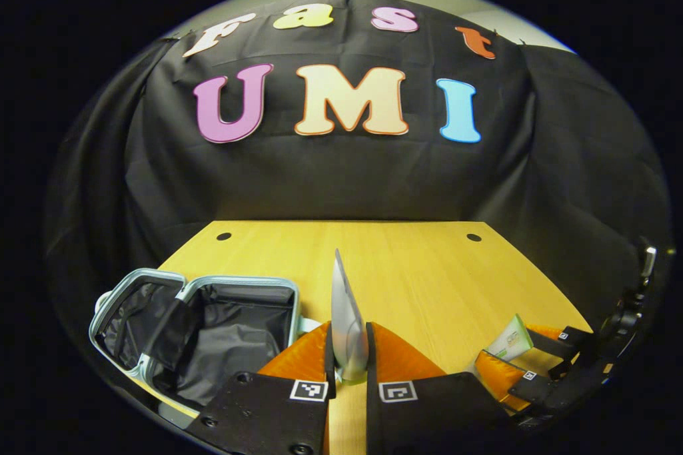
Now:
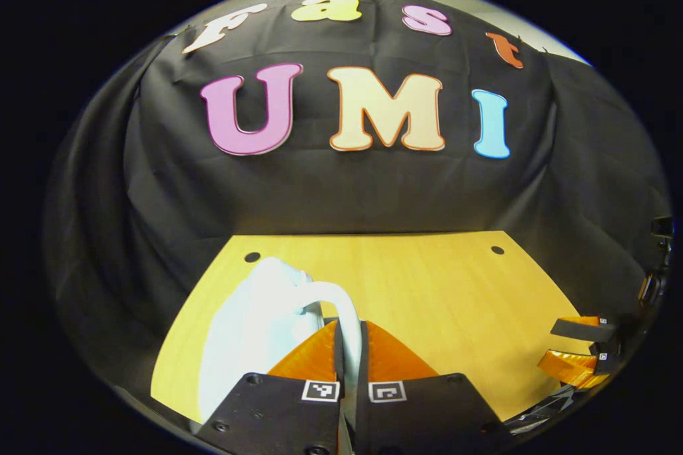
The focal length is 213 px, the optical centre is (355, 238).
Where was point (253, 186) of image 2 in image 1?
[231, 171]
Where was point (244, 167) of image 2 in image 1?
[223, 153]
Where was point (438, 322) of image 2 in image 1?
[387, 303]
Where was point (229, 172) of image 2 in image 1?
[211, 158]
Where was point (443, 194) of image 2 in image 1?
[411, 179]
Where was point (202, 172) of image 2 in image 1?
[191, 159]
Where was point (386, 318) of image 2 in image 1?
[327, 293]
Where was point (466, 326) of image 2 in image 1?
[421, 312]
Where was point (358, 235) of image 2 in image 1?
[326, 222]
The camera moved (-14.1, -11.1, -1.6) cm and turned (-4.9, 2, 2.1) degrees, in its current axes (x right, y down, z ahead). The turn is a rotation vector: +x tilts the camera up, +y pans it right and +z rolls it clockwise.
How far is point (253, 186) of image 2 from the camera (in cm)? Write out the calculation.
Same point in image 1: (231, 171)
Lens distortion: too large to triangulate
Depth ≈ 58.0 cm
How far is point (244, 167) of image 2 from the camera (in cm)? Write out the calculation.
Same point in image 1: (223, 153)
Lens distortion: too large to triangulate
Depth ≈ 53.5 cm
